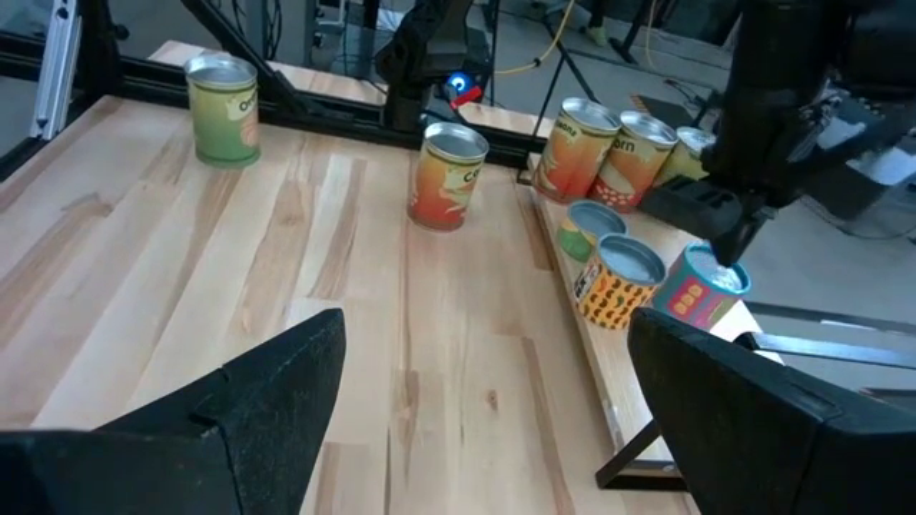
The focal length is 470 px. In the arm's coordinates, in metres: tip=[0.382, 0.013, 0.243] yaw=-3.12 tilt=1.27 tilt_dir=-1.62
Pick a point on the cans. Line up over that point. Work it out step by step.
Cans: at (621, 279)
Spot straight below the gripper: below the picture
Gap right in the picture ≈ 0.160 m
Gap up in the picture ≈ 0.213 m
Picture right, in the arm's axes = (cos(yaw), sin(yaw)) = (cos(-3.12), sin(-3.12)) = (-1.000, -0.022)
Picture up, in the arm's axes = (-sin(yaw), cos(yaw)) = (0.022, -1.000)
Move = gap right × picture right + gap up × picture up = 0.160 × (-1.000, -0.022) + 0.213 × (0.022, -1.000) = (-0.155, -0.217) m
Target = tip + move = (0.382, 0.013) + (-0.155, -0.217) = (0.227, -0.204) m
Distance to move = √((-0.155)² + (-0.217)²) = 0.267 m
Lined up before moving (within 0.02 m)? 0.267 ≥ 0.02, so no
